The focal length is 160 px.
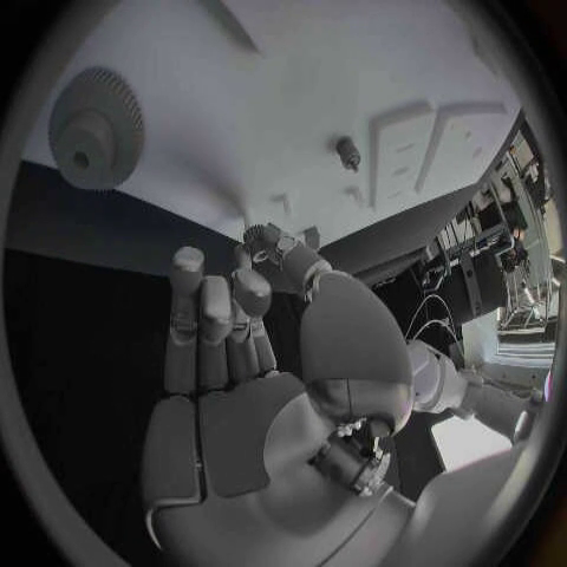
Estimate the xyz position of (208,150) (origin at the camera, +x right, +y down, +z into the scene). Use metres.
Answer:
(-0.043, -0.065, 0.079)

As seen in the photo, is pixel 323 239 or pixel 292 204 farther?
pixel 323 239

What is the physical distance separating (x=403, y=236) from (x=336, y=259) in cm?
19.1

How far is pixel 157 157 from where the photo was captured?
0.225 feet

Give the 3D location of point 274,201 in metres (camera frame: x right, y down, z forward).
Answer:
(-0.004, -0.060, 0.141)

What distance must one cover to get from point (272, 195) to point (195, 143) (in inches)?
2.95

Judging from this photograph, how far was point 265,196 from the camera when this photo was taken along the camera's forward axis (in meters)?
0.132

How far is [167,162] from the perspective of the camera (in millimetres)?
74

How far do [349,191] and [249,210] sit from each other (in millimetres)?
103

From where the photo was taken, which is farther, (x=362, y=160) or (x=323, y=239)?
(x=323, y=239)

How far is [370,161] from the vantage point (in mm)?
110

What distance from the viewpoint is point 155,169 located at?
0.244 ft

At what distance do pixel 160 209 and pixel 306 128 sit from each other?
0.416 ft

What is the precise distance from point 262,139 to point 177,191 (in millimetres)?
70

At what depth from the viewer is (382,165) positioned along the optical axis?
0.108 meters

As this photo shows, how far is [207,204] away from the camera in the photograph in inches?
4.76

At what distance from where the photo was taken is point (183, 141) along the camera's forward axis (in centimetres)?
6.8

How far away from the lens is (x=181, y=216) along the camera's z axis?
0.419 ft

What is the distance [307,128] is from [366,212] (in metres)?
0.148

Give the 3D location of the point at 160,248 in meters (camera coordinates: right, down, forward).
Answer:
(-0.144, -0.033, 0.160)

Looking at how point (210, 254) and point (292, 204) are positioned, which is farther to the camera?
point (210, 254)

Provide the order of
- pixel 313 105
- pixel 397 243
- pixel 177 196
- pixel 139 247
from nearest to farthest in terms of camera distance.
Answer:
pixel 313 105 → pixel 177 196 → pixel 139 247 → pixel 397 243

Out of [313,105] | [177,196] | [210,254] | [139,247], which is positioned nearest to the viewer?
[313,105]
